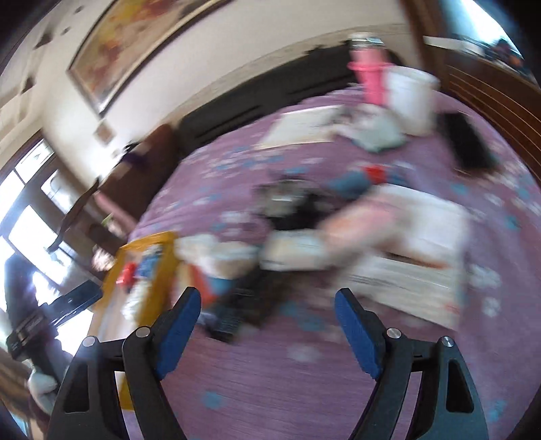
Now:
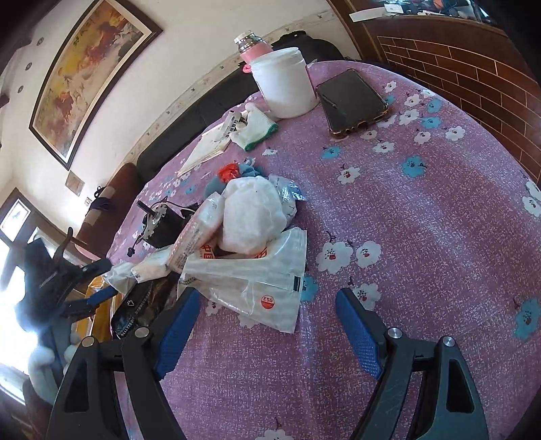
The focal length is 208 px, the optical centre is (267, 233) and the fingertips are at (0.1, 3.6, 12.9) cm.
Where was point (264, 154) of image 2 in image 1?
[402, 165]
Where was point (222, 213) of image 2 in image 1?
[406, 219]
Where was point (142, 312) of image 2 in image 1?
[258, 303]
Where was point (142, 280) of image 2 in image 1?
[285, 269]
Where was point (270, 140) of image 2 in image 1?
[400, 152]
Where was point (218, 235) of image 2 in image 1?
[394, 238]
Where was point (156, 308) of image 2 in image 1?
[272, 300]
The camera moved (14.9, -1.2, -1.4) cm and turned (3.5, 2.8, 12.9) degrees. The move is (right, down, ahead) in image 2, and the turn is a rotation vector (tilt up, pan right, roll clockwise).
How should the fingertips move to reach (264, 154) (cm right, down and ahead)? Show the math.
Same point in image 1: (402, 165)
Lens distortion: too large to triangulate
Depth by eye ≈ 25.6 cm
Right of the camera ≈ -0.4 cm
Down from the camera ≈ -10.3 cm
From the fingertips = (right, down, depth) - fingertips = (-0.4, -10.3, 25.6) - (0.1, 3.6, 12.9) = (-0.5, -13.9, 12.7) cm
Between the fingers? no
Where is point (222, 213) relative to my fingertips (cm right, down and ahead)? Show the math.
Same point in image 1: (406, 219)
Lens distortion: too large to triangulate
Depth by eye ≈ 17.2 cm
Right of the camera = (x - centre x) × depth / focal length = (222 - 267) × 17.2 / 208 = -3.7 cm
Down from the camera = (y - centre y) × depth / focal length = (213 - 233) × 17.2 / 208 = -1.7 cm
From the fingertips = (right, down, depth) - fingertips = (-3.7, -1.7, 17.2) - (0.1, 3.6, 12.9) = (-3.8, -5.3, 4.3) cm
Between the fingers? no
